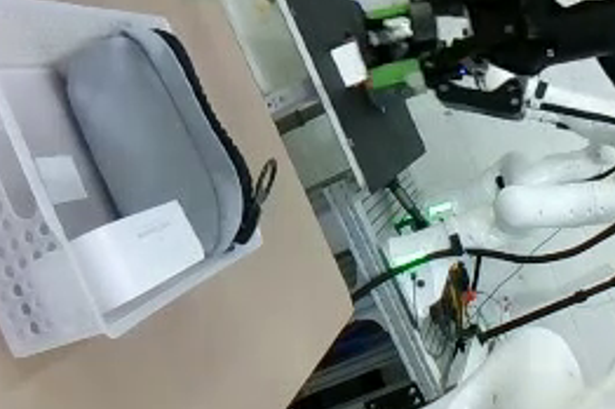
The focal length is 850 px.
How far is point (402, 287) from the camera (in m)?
2.306
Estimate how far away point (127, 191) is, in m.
0.644
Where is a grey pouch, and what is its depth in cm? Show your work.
Location: (160, 149)
Edge pixels: (88, 47), (240, 244)
Span in pixels = sqrt((240 - 88)^2 + (244 - 47)^2) = 249 px
Actual span ≈ 19.5 cm
Distance = focal length * actual span / span in pixels = 850 * 19.5 / 249 = 66.6 cm
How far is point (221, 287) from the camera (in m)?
0.792
